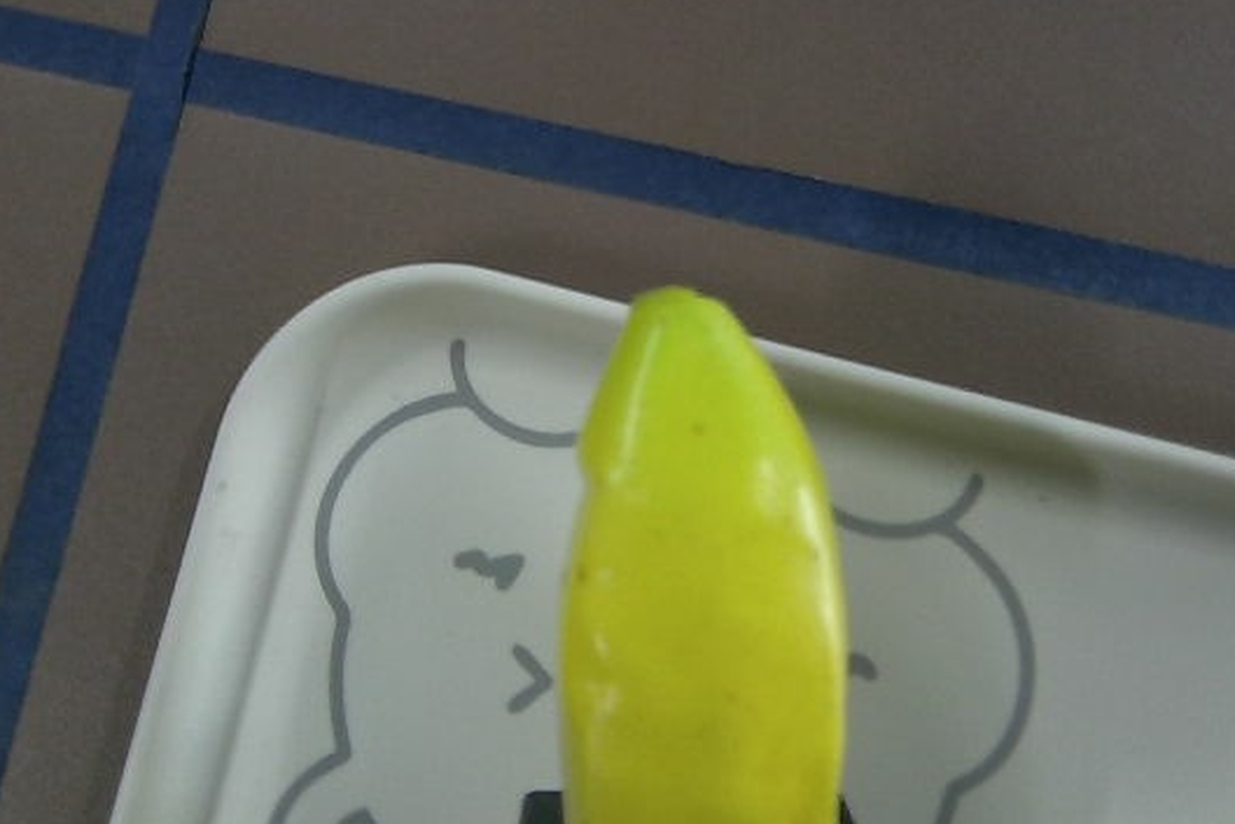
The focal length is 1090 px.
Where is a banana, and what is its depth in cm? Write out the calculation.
Pixel: (706, 636)
Edges: (573, 557), (836, 557)
Size in pixels = 836 − 573 = 263 px
Real size ≈ 3.1 cm
Depth = focal length × real size / size in pixels = 1090 × 3.1 / 263 = 12.8 cm
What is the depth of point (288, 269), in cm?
18.1
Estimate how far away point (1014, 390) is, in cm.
17.0
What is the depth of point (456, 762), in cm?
16.8
